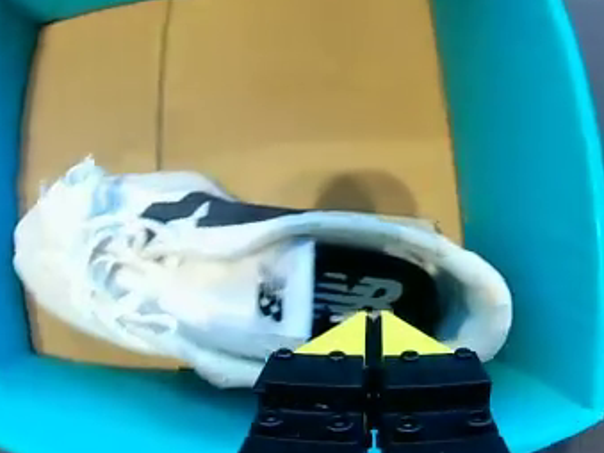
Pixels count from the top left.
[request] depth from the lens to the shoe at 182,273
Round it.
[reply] approx. 15 cm
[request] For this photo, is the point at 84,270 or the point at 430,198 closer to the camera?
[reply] the point at 84,270
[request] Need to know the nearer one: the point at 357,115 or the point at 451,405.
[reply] the point at 451,405
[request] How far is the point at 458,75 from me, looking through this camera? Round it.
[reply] approx. 22 cm
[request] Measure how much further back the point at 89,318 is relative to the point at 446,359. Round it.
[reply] approx. 7 cm
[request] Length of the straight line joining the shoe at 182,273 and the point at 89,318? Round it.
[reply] approx. 6 cm
